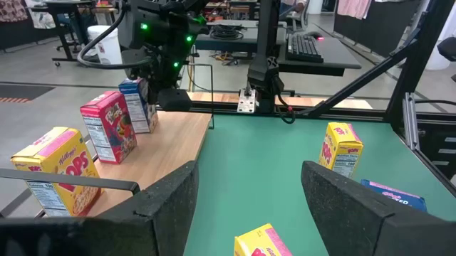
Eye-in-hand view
jaw tip to the blue box @ [134, 105] distance: 449 mm
